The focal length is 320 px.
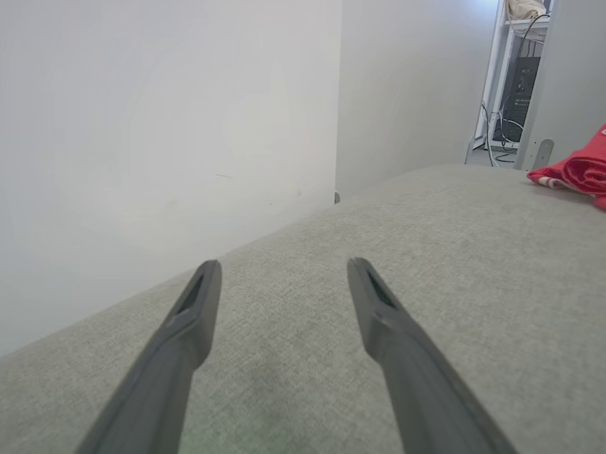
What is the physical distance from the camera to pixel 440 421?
0.192ft

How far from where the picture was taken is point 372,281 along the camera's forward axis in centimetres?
9.4

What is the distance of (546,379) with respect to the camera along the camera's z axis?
135 millimetres

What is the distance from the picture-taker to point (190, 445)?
4.50 inches

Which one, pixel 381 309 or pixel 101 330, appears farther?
pixel 101 330

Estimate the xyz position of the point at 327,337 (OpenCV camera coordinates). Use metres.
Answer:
(0.012, 0.055, 0.161)

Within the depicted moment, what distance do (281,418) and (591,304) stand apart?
0.579 ft

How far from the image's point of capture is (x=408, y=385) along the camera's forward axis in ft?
0.222

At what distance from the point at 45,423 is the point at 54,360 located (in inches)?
1.64

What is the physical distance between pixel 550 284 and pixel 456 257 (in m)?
0.054

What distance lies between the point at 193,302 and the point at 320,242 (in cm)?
18.7

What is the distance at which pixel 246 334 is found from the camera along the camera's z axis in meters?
0.166

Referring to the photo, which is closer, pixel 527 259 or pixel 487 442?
pixel 487 442

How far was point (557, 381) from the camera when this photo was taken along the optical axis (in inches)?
5.28

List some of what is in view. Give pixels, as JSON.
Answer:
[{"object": "pale wall", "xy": [68, 125]}, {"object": "metal rack", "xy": [506, 65]}]

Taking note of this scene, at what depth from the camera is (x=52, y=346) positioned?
0.165m

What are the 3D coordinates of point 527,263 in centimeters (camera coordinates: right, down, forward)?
(14.8, 2.4, 21.6)

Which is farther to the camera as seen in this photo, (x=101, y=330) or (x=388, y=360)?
(x=101, y=330)
